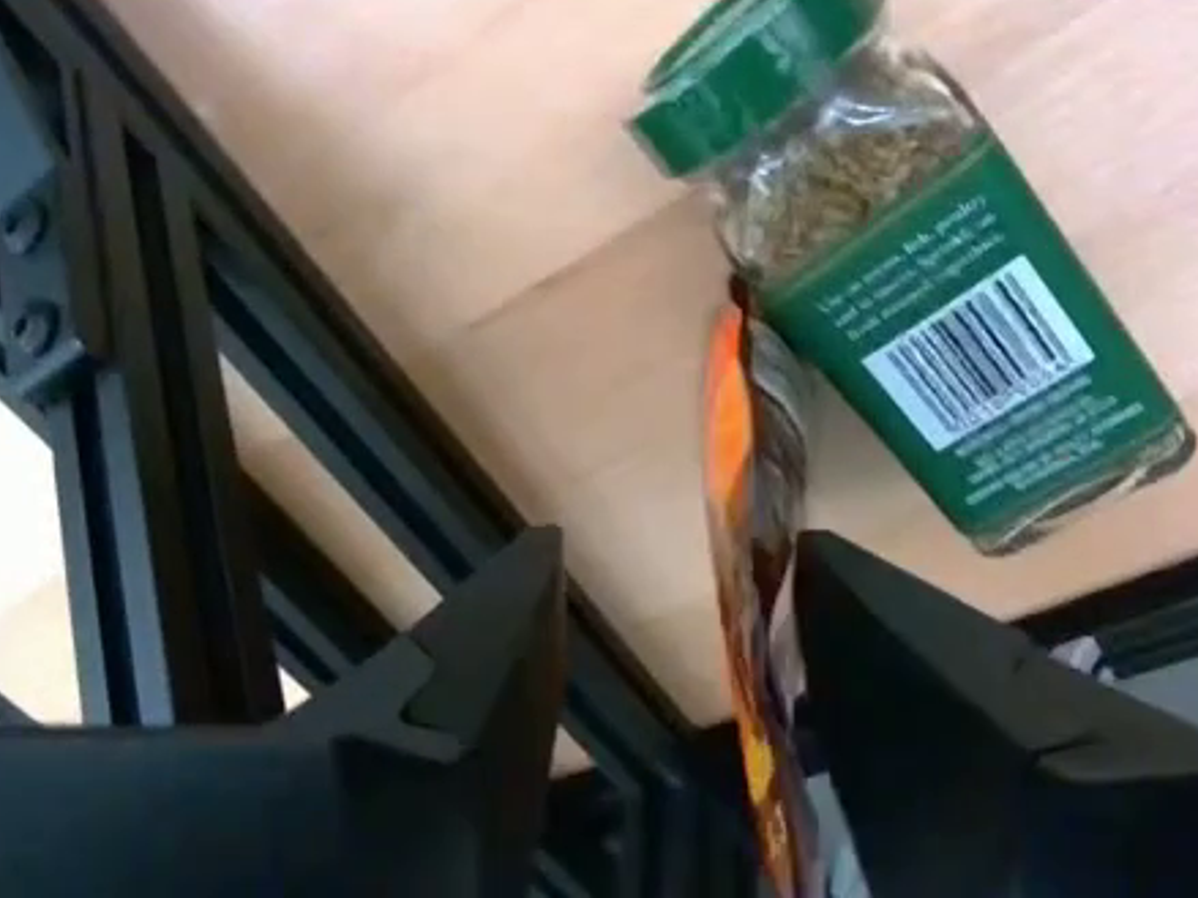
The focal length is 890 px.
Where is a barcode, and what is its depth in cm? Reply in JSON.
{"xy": [994, 348], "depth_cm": 14.7}
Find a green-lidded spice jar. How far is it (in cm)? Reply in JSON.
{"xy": [899, 247], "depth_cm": 14.1}
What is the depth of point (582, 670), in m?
0.237
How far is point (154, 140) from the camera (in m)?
0.170
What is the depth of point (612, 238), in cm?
19.0
